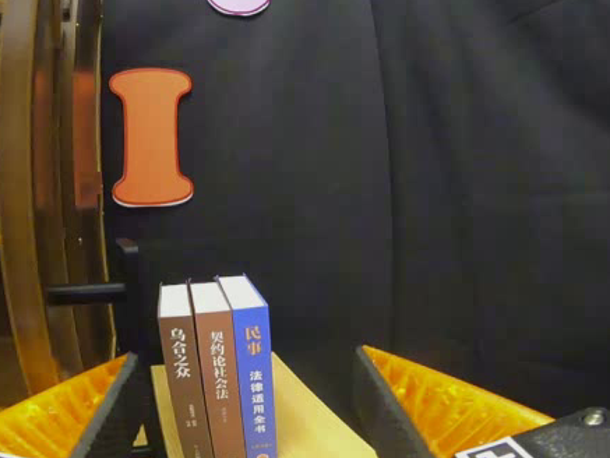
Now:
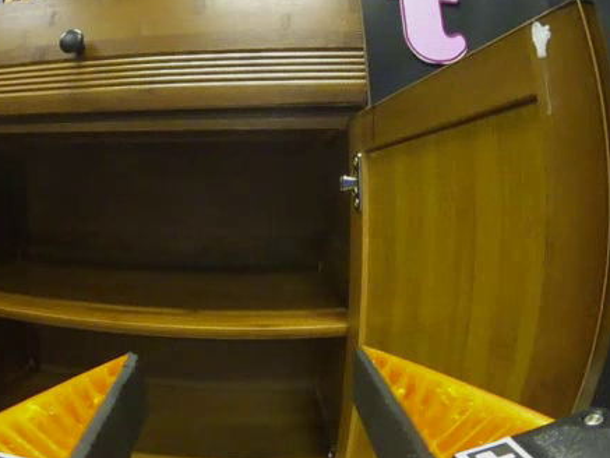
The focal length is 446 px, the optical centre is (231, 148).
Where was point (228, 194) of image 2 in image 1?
hidden
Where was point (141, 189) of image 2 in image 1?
out of view
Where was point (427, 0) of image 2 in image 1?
out of view
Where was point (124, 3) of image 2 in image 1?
out of view
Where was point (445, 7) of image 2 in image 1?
out of view
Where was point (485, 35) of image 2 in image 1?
out of view
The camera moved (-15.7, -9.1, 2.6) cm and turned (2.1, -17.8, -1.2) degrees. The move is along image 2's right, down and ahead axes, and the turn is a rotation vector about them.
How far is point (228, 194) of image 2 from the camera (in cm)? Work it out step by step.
Match in image 1: hidden, so can't triangulate
Depth by eye ≈ 81.0 cm
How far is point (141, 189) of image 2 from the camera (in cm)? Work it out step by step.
Match in image 1: out of view, so can't triangulate
Depth by eye ≈ 82.4 cm
